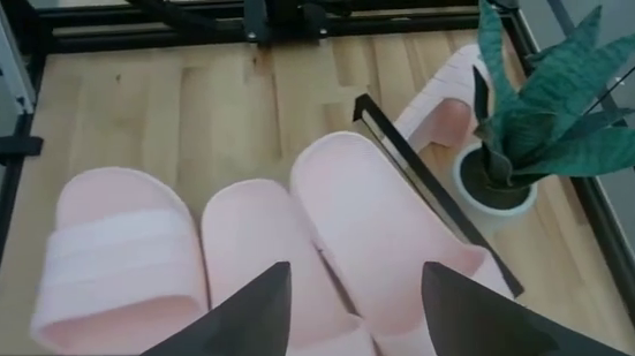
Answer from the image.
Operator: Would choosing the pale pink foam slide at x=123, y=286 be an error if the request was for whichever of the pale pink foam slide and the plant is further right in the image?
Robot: Yes
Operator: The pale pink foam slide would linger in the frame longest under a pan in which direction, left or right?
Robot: Left
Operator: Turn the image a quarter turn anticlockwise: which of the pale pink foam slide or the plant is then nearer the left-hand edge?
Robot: The plant
